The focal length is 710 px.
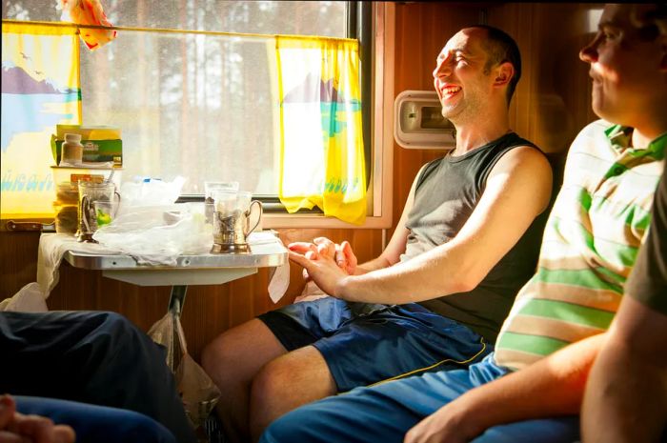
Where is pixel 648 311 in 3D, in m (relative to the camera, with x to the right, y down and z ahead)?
(0.40, 0.11, 0.89)

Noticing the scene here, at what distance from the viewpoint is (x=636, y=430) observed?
898 millimetres

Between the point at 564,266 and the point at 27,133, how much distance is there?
5.66 feet

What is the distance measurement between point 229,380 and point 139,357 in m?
0.80

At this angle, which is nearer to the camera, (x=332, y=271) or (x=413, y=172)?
(x=332, y=271)

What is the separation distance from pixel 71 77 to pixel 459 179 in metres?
1.27

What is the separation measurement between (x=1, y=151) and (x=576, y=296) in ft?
2.90

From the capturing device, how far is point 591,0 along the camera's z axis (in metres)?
0.99

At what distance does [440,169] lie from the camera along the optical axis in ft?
6.86

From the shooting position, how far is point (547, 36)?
5.34 feet

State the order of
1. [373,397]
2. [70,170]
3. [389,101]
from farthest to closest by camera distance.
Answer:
[389,101] → [70,170] → [373,397]

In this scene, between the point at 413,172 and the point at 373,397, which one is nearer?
the point at 373,397

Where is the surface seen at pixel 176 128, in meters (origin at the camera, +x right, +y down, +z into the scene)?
(-0.53, -0.32, 2.40)

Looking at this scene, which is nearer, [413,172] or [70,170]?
[70,170]

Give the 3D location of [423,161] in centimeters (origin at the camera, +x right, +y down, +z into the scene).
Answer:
(33, -22, 260)

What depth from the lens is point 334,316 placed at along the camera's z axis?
2.01m

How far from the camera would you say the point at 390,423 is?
1174mm

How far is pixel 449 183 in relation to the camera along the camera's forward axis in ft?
6.45

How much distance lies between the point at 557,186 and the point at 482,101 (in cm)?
34

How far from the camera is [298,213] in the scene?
2.51 m

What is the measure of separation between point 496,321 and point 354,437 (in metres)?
0.69

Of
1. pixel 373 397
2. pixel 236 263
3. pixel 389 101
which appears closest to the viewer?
pixel 373 397

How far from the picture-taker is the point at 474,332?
1765 millimetres
